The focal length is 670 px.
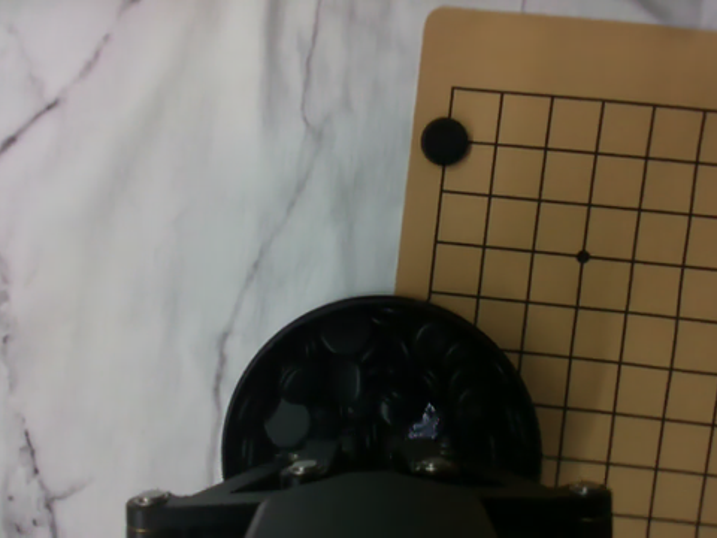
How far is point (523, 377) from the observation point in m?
0.311

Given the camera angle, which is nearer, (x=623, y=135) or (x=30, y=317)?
(x=623, y=135)

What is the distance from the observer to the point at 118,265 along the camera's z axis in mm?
318

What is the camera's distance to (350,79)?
1.007 ft

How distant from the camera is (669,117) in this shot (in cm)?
29.9

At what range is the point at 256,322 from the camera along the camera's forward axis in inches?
12.45

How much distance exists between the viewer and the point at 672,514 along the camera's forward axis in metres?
0.310

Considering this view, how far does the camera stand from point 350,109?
1.009 ft

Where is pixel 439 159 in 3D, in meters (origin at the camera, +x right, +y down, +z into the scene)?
(0.037, -0.050, 0.306)

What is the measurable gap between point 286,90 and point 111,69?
3.17 inches

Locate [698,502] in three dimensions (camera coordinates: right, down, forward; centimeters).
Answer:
(15.7, 10.8, 30.9)

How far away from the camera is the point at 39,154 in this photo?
0.318m

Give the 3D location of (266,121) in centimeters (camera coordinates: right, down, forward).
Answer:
(-4.2, -6.7, 31.0)

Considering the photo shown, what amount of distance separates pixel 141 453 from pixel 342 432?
0.108 metres

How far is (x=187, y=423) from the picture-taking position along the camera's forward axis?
0.321 meters

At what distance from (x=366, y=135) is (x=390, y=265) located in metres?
0.061

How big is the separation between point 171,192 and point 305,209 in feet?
0.205

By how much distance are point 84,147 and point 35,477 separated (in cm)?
15.7

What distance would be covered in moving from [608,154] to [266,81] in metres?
0.159
